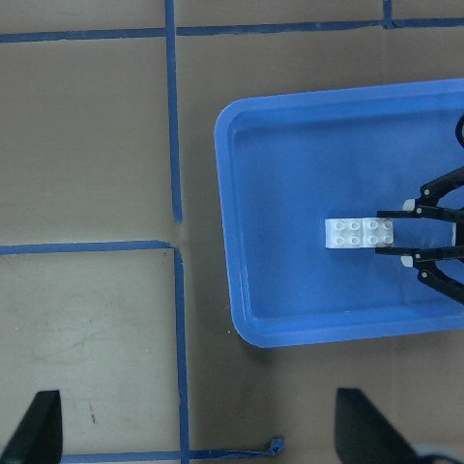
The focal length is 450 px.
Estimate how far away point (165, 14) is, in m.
0.510
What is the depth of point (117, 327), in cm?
51.0
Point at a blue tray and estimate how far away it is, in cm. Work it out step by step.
Location: (305, 159)
Endpoints: (341, 90), (364, 338)
Size in pixels = sqrt((364 - 341)**2 + (338 - 90)**2) = 249 px
Physical size ~ 26.2 cm
Depth = focal length * physical size / size in pixels = 450 * 26.2 / 249 = 47.3 cm
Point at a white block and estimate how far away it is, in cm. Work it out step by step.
Location: (355, 232)
Endpoints: (326, 233), (393, 232)
Size in pixels = sqrt((393 - 326)**2 + (233 - 232)**2) = 67 px
Physical size ~ 7.1 cm
Depth = focal length * physical size / size in pixels = 450 * 7.1 / 67 = 47.7 cm
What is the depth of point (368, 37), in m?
0.508
